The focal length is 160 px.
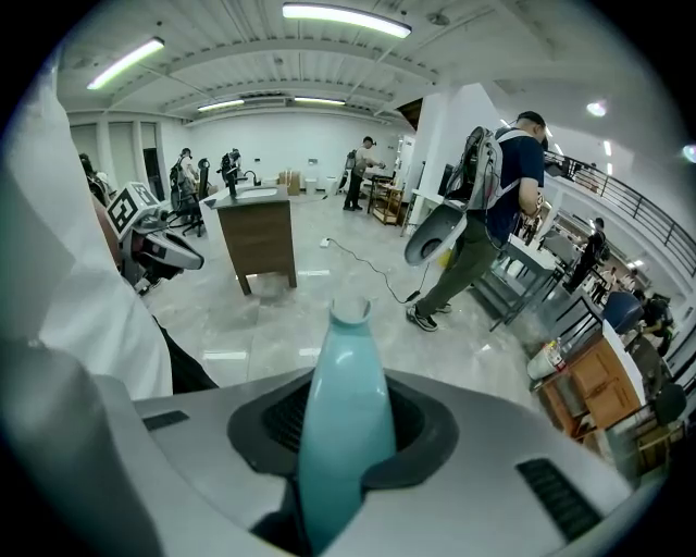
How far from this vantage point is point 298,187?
426.5 cm

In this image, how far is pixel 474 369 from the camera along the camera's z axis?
37.61 inches

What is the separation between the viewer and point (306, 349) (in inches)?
39.09

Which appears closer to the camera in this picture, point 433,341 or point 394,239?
point 433,341

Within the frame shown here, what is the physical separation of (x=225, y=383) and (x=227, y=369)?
90mm

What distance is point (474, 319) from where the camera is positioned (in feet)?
4.386

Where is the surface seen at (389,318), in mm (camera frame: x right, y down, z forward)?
(349, 259, 1268)

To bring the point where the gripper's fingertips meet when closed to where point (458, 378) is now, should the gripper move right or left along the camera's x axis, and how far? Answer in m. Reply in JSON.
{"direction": "right", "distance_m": 0.774}

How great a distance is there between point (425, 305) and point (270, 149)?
554.5 centimetres

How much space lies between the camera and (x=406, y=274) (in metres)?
1.754

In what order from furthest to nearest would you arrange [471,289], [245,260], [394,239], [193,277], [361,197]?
[361,197] > [394,239] > [471,289] > [193,277] > [245,260]

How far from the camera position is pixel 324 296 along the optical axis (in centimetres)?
137.3

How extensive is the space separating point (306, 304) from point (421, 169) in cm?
320.6

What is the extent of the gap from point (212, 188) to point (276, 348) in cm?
470.6

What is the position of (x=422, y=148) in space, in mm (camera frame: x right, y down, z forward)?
(1426, -2549, 2383)

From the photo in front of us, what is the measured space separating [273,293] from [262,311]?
208mm

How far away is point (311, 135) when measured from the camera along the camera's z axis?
3.724 meters

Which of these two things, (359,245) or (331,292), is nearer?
(331,292)

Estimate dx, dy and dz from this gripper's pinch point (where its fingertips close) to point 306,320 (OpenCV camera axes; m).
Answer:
(-0.281, 0.201, 1.062)

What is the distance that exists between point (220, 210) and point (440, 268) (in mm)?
2320

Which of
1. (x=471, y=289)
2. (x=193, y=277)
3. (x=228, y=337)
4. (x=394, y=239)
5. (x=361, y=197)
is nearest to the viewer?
(x=228, y=337)

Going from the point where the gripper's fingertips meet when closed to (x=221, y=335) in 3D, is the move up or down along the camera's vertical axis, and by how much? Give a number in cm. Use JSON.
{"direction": "down", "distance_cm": 29.5}

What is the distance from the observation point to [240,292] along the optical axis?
129.2cm

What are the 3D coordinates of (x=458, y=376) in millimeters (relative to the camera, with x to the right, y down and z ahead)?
(770, 625, 915)

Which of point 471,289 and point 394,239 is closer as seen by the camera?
point 471,289

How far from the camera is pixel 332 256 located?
1.877 meters

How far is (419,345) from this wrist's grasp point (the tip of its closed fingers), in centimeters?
118.7
